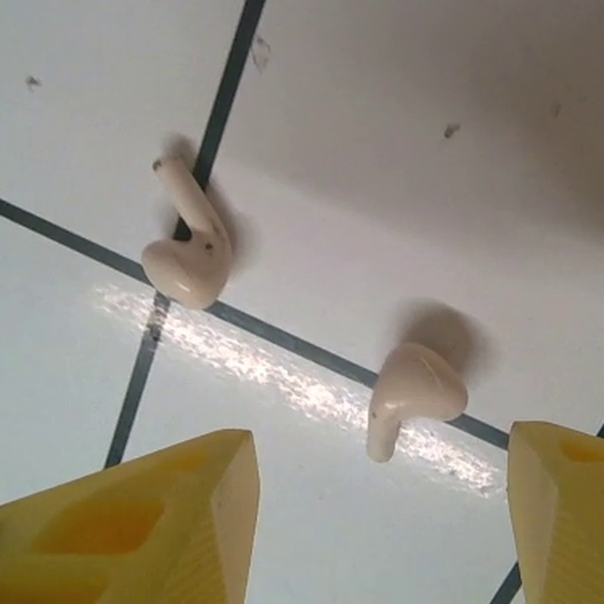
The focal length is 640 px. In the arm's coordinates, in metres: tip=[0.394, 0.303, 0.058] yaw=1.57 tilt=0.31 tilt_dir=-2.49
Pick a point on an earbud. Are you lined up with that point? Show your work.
Earbud: at (418, 383)
Where the gripper would land: (411, 358)
Error right in the picture ≈ 0.002 m
Error up in the picture ≈ -0.005 m
Picture right, in the arm's axes = (cos(yaw), sin(yaw)) = (cos(1.57), sin(1.57)) = (0.001, 1.000)
Picture up, in the arm's axes = (-sin(yaw), cos(yaw)) = (-1.000, 0.001)
Move = error right × picture right + error up × picture up = 0.002 × (0.001, 1.000) + (-0.005) × (-1.000, 0.001) = (0.005, 0.002) m
New position = tip + move = (0.394, 0.303) + (0.005, 0.002) = (0.399, 0.305) m
Length of the move = √(0.005² + 0.002²) = 0.005 m
Lined up (within 0.02 m)? 0.005 < 0.02, so yes
